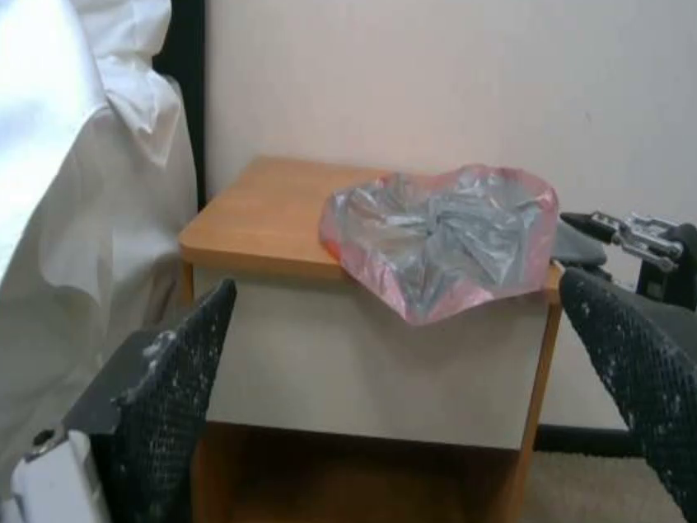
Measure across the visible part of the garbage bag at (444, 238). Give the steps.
Real size ~ 20.9 cm
Opposite edges: (344, 268), (557, 205)
Size in pixels = sqrt((557 - 344)**2 + (268 - 205)**2) = 222 px
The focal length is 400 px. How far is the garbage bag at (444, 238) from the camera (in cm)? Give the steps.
Depth = focal length * real size / size in pixels = 400 * 20.9 / 222 = 37.7 cm
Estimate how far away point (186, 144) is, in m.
0.602
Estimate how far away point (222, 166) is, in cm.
70.7
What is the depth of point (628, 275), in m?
0.781
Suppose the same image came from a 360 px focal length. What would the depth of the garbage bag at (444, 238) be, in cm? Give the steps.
Depth = focal length * real size / size in pixels = 360 * 20.9 / 222 = 33.9 cm
